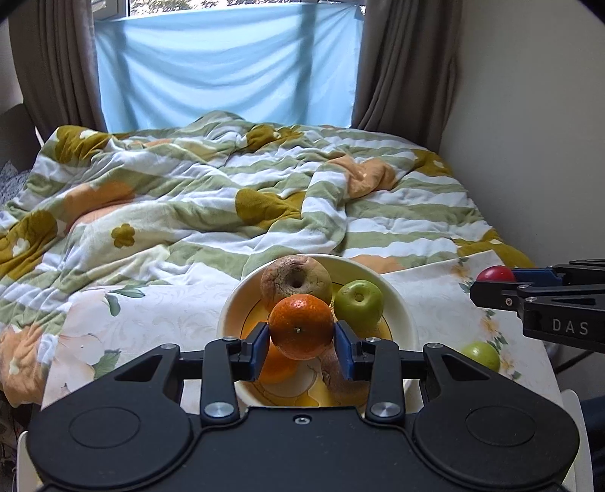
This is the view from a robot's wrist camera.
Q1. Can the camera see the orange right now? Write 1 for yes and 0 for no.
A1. 1

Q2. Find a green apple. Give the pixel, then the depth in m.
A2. (358,305), 0.268 m

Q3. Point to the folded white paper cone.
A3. no folded white paper cone in view

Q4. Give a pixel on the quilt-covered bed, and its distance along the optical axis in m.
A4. (227,182), 0.708 m

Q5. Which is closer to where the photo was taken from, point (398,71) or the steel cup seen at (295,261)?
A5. no steel cup in this image

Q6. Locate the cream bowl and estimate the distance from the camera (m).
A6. (401,303), 0.291 m

